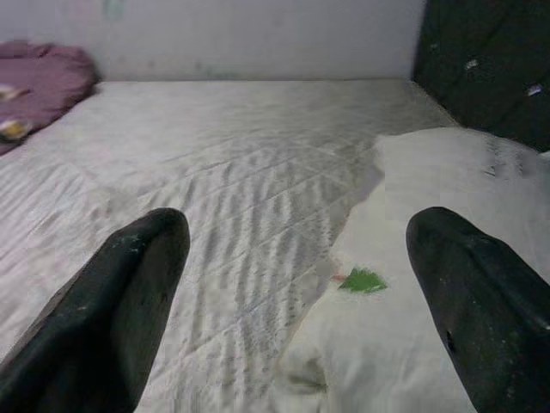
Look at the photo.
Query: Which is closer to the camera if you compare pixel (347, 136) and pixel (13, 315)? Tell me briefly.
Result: Depth-wise, of pixel (347, 136) and pixel (13, 315), the nearer is pixel (13, 315).
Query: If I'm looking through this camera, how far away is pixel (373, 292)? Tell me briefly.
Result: The distance from the camera to pixel (373, 292) is 348 mm.
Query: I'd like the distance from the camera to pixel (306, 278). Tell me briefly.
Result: In this image, the depth of pixel (306, 278) is roughly 538 mm.
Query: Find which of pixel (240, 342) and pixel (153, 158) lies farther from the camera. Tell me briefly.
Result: Of pixel (240, 342) and pixel (153, 158), the one sitting further away is pixel (153, 158).
